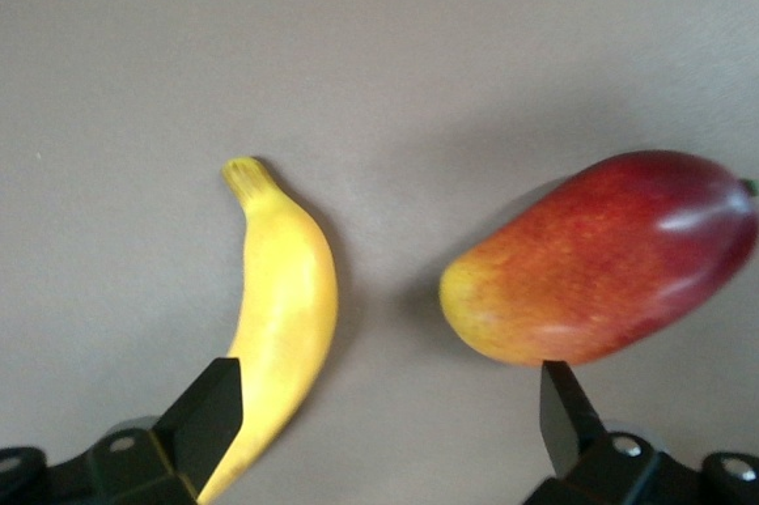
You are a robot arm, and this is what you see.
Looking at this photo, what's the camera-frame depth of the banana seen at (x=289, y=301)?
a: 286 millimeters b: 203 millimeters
b

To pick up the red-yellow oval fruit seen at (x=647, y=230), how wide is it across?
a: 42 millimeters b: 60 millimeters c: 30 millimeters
b

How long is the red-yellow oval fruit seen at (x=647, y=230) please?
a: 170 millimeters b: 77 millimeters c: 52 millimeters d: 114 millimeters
d

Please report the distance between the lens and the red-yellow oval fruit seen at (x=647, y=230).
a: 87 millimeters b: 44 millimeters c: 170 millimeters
c

